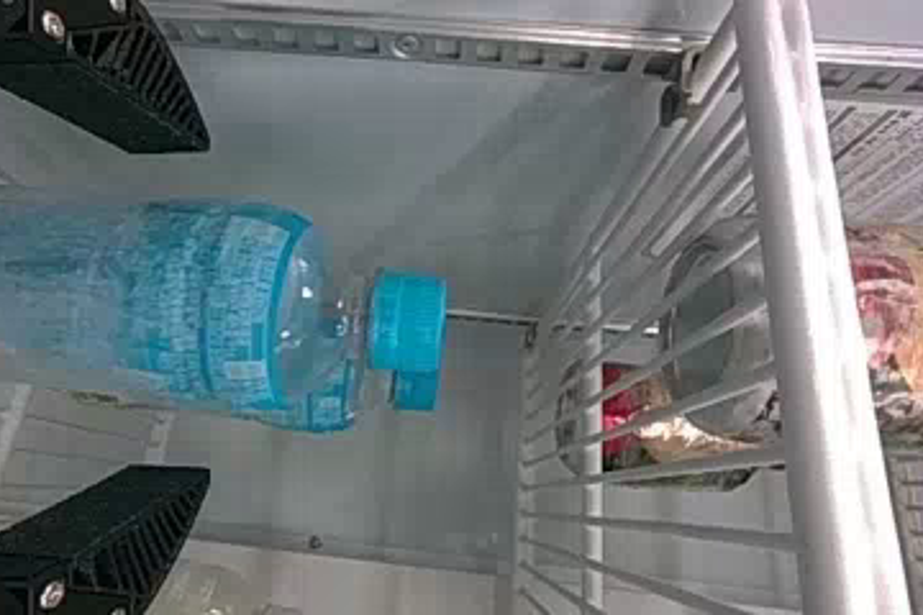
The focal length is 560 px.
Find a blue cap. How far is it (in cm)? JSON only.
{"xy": [406, 324], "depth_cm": 16.4}
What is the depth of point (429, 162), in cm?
25.5
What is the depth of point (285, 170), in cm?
27.2
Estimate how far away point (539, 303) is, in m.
0.41
